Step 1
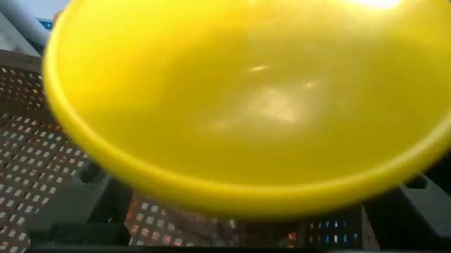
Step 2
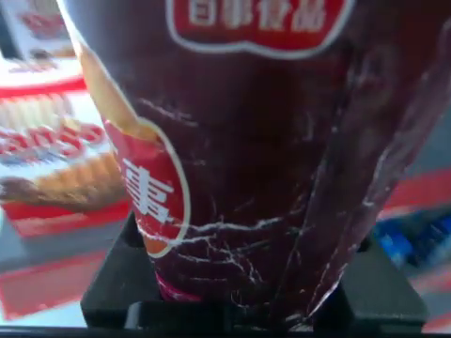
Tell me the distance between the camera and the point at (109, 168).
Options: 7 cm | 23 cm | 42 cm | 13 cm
23 cm
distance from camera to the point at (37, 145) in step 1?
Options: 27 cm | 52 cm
27 cm
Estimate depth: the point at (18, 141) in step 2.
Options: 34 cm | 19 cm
19 cm
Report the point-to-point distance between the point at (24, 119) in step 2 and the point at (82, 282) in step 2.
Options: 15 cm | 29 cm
15 cm
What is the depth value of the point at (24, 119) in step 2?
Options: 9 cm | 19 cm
19 cm
